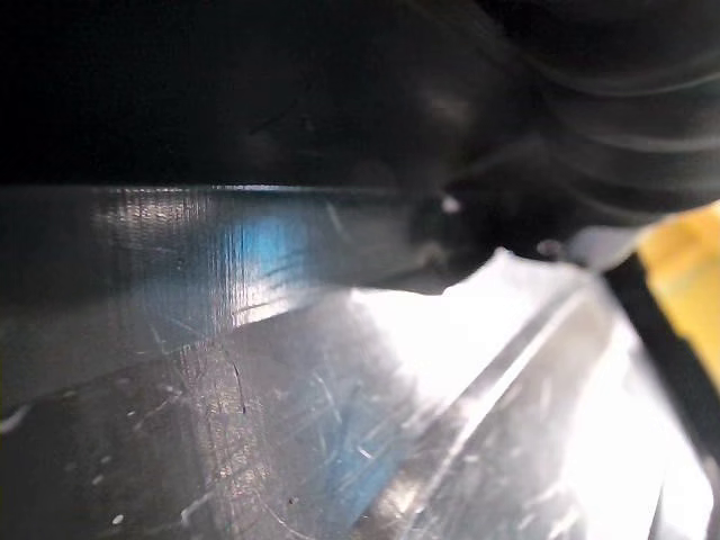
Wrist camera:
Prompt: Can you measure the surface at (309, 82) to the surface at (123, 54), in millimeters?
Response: 26 mm.

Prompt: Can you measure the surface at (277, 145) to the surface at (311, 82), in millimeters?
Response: 14 mm.

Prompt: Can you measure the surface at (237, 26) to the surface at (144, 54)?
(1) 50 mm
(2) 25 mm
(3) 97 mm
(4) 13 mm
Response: 4

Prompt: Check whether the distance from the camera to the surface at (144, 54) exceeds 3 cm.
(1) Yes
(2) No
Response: 1

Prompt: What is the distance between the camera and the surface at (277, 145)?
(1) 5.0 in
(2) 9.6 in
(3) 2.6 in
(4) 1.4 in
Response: 3

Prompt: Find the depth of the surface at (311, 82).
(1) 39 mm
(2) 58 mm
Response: 2

